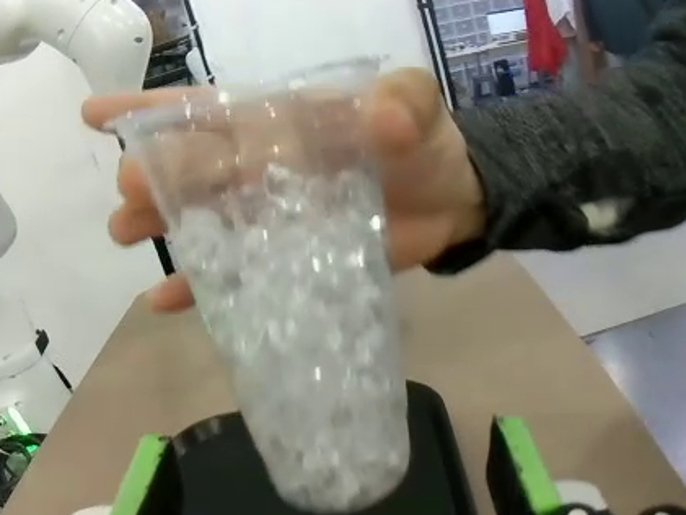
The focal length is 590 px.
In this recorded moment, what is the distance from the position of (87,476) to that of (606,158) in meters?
0.529

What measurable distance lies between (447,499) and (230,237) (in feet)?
1.096

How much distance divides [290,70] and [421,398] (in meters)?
1.910

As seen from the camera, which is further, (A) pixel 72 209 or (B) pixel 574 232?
(A) pixel 72 209

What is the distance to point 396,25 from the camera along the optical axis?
2187 mm

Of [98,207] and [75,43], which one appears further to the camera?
[98,207]

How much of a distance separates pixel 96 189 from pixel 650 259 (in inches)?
93.62

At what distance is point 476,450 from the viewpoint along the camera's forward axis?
44.4cm

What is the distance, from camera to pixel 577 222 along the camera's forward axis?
26.8 centimetres

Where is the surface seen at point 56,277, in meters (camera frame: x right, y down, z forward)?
(-0.933, 0.068, 1.744)

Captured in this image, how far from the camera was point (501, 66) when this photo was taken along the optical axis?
5875 millimetres

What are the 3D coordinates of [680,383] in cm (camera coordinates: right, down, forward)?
(114.4, 42.0, 171.1)

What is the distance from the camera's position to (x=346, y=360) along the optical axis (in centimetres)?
16.0

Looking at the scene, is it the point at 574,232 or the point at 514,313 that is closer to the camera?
the point at 574,232

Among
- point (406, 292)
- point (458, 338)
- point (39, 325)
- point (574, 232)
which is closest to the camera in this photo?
point (574, 232)

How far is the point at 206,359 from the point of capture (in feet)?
2.262

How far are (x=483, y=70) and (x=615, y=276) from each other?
3.990m

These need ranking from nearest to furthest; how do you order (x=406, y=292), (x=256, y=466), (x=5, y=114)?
(x=256, y=466) < (x=406, y=292) < (x=5, y=114)

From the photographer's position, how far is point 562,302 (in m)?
2.359

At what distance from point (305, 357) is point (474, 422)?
0.359 m

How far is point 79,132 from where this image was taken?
163.1 cm

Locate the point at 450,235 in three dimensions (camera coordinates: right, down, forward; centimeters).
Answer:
(4.6, -0.9, 24.8)

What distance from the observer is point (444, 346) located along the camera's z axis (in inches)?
23.43
